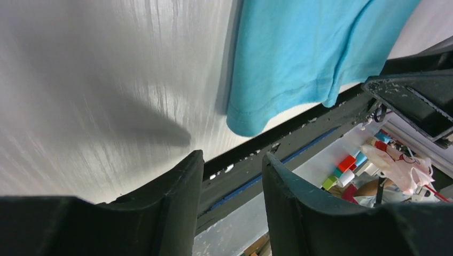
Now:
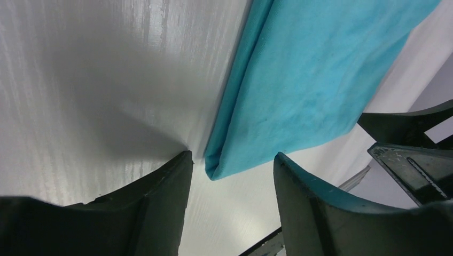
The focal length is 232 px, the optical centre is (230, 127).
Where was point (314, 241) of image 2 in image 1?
on the gripper
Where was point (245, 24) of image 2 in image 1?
out of view
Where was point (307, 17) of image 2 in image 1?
out of view
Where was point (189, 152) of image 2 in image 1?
on the gripper
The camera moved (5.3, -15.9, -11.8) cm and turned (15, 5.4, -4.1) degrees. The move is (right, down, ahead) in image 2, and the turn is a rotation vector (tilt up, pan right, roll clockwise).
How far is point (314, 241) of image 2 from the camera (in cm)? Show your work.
Same point in image 1: it moves with the camera, so can't triangulate
Depth by eye: about 7.3 cm
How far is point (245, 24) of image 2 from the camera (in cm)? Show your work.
Same point in image 1: out of view, so can't triangulate
Depth by eye: about 11.9 cm
